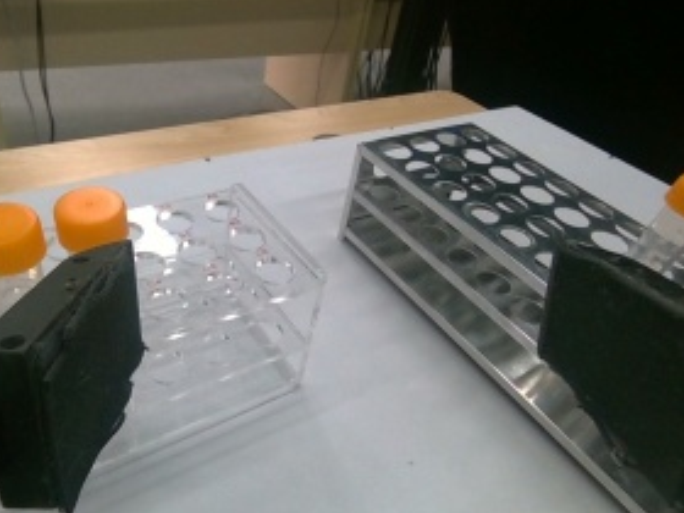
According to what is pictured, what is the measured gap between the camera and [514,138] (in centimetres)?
56.7

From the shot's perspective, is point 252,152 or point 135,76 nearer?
point 252,152

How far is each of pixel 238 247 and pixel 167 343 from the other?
0.190 feet

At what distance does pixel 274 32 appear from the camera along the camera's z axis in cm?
164.1

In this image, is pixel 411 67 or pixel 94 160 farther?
pixel 411 67

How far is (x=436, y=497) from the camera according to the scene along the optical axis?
235 millimetres

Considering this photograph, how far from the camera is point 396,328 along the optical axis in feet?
1.026

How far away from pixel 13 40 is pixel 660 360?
5.120 feet

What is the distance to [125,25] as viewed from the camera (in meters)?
1.386

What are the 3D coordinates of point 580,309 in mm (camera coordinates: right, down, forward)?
(42, 9, 99)

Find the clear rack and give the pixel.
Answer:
(240,301)

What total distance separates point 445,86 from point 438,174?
1422mm

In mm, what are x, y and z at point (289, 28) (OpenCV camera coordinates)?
(-167, -714, 1656)

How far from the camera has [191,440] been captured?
0.750 ft

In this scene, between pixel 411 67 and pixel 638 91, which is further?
pixel 411 67

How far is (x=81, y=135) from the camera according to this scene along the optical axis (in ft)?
5.658

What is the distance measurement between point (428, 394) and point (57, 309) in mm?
234

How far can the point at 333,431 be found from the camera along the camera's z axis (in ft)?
0.819
